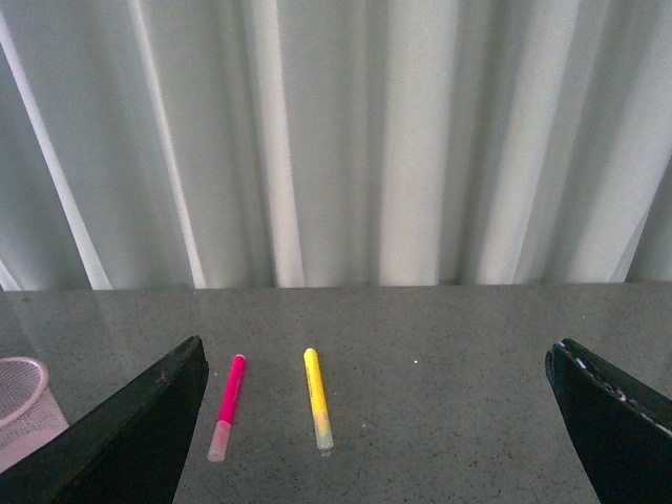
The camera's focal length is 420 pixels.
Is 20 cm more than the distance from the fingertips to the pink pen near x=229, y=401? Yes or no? no
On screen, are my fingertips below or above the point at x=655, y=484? above
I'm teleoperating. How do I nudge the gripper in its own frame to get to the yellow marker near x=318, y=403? 2.8 cm to the left, 28.6 cm down, 22.9 cm forward
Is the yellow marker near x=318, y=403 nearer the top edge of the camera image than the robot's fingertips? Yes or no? no
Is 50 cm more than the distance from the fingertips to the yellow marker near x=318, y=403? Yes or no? yes
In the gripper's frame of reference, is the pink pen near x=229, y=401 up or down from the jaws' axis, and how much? 28.9 cm down
